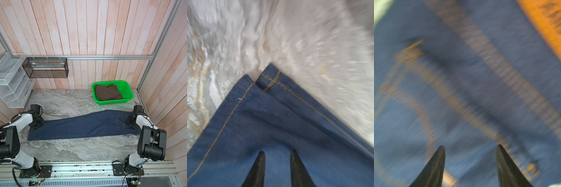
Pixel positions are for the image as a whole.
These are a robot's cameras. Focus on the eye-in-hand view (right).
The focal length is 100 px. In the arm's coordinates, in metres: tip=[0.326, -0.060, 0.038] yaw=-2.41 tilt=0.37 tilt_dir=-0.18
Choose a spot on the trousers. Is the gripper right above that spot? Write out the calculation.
Trousers: pixel (472, 81)
Going straight down, the gripper lands at: (473, 135)
Offset right in the image ≈ -0.001 m
Offset up in the image ≈ 0.057 m
Image right, in the arm's axes = (cos(yaw), sin(yaw)) = (cos(-2.41), sin(-2.41)) = (-0.744, -0.668)
Image up, in the arm's axes = (-sin(yaw), cos(yaw)) = (0.668, -0.744)
Move = offset right × image right + offset up × image up = -0.001 × (-0.744, -0.668) + 0.057 × (0.668, -0.744) = (0.039, -0.042) m
Goal = tip + move = (0.326, -0.060) + (0.039, -0.042) = (0.365, -0.102) m
Distance to move = √(0.039² + (-0.042)²) = 0.057 m
Lined up (within 0.02 m)? 0.057 ≥ 0.02, so no
